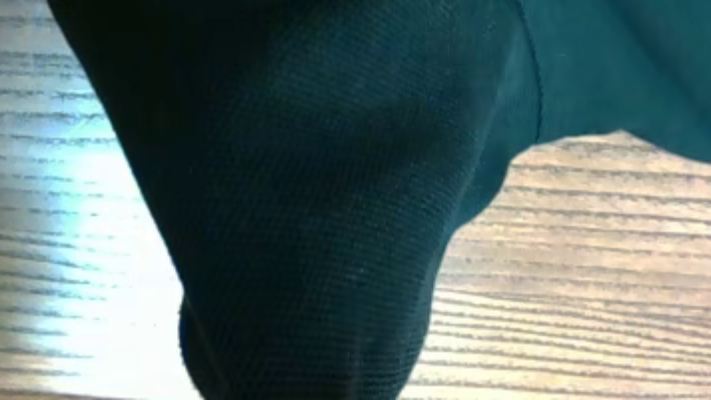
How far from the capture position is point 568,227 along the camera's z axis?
0.731 ft

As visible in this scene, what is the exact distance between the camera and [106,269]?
0.184m

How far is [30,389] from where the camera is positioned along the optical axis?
0.655ft

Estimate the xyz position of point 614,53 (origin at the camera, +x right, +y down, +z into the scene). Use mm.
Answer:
(71, -40, 192)

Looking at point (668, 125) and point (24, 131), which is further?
point (668, 125)

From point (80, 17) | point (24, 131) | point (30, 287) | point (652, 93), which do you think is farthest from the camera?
point (652, 93)

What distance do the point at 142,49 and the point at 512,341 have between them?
0.562 ft

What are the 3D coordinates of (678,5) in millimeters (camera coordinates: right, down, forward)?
(86, -52, 190)

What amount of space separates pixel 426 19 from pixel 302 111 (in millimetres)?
38

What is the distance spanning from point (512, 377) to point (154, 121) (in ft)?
0.592

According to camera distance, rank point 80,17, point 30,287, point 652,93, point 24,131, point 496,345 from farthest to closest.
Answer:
point 496,345 → point 652,93 → point 30,287 → point 24,131 → point 80,17

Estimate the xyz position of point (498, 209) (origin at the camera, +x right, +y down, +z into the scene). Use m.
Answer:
(0.044, 0.003, 0.212)

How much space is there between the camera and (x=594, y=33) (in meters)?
0.187

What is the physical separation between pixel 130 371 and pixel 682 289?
7.90 inches

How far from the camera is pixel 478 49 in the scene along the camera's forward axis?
16.5cm

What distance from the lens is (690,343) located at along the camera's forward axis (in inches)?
10.70

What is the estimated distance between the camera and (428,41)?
6.15 inches

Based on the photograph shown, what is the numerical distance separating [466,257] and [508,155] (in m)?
0.039

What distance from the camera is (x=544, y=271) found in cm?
23.1

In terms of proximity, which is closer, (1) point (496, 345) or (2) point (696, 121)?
(2) point (696, 121)

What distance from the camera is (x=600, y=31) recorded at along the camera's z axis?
188 millimetres

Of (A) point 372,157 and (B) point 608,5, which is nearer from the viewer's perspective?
(A) point 372,157

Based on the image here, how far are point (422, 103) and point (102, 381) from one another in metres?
0.139
